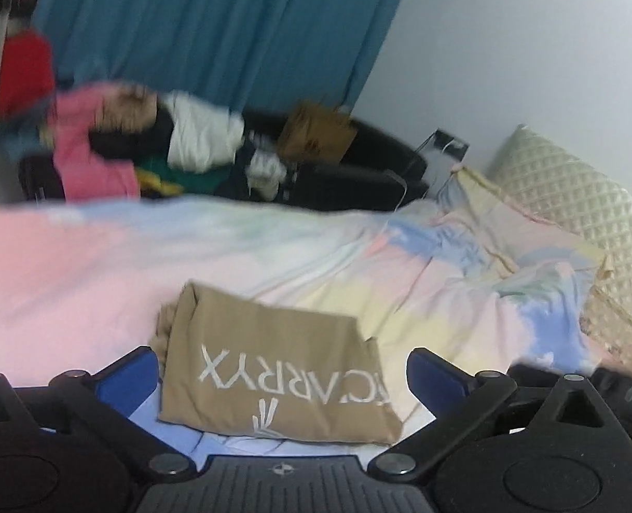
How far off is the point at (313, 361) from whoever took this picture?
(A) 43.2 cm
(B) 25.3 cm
A

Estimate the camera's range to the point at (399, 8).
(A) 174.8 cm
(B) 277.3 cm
A

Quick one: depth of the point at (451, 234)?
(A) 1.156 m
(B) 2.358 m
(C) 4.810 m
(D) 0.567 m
A

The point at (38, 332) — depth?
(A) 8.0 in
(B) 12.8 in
B

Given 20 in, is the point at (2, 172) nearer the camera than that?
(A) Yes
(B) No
B

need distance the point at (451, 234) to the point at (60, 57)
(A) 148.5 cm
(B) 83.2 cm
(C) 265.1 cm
A

